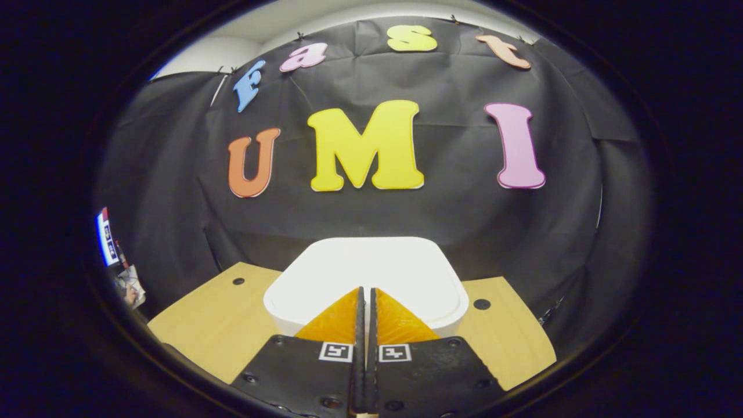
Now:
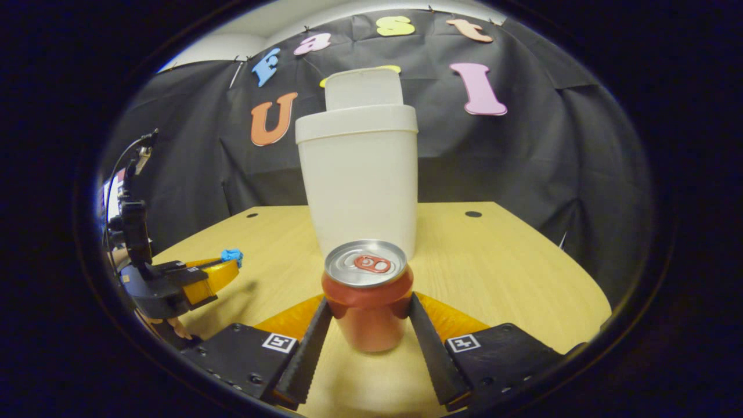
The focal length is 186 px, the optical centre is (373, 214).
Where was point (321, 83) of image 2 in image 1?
[311, 121]
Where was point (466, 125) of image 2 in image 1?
[496, 204]
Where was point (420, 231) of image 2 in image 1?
hidden
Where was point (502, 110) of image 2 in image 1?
[541, 181]
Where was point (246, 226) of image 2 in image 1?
[234, 300]
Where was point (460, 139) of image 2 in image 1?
[484, 217]
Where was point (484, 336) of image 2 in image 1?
on the gripper
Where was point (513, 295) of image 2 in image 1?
out of view
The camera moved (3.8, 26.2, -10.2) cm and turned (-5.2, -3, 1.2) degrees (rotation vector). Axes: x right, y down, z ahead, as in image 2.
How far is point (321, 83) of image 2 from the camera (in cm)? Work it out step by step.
Same point in image 1: (311, 121)
Lens distortion: too large to triangulate
Depth: about 60.4 cm
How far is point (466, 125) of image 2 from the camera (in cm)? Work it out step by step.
Same point in image 1: (496, 204)
Lens distortion: too large to triangulate
Depth: about 51.9 cm
